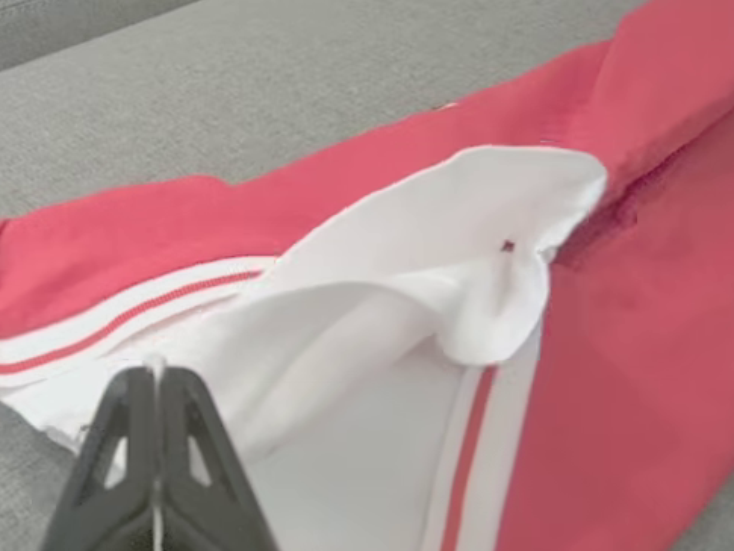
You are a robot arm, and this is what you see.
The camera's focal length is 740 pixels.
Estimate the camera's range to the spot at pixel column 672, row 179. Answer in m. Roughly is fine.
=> 0.30 meters.
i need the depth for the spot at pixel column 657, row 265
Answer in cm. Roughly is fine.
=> 26 centimeters from the camera.
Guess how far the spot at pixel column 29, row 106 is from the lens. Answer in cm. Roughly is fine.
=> It's 30 centimeters away.
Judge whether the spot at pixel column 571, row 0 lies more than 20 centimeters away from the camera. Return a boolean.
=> True
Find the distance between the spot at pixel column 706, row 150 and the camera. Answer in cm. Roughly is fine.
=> About 32 centimeters from the camera.
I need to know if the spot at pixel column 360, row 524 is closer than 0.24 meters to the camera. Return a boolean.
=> True
